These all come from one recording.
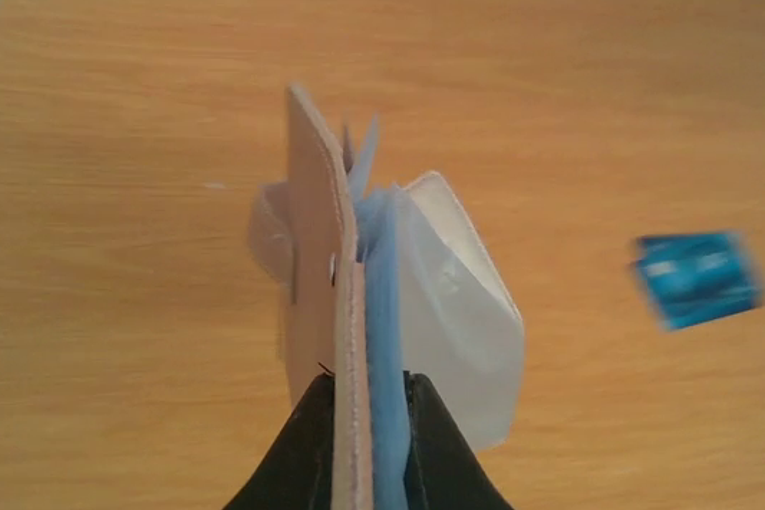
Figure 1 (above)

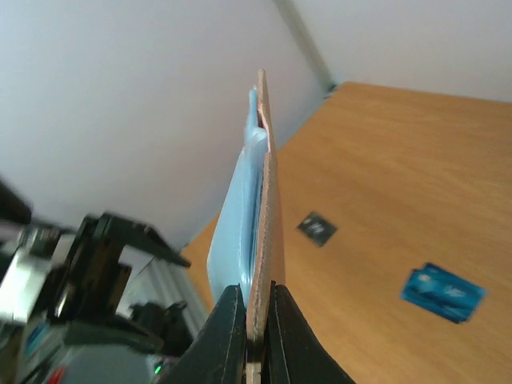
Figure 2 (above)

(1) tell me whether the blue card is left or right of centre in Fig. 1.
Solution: Right.
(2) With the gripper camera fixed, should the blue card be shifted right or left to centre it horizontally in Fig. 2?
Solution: Left.
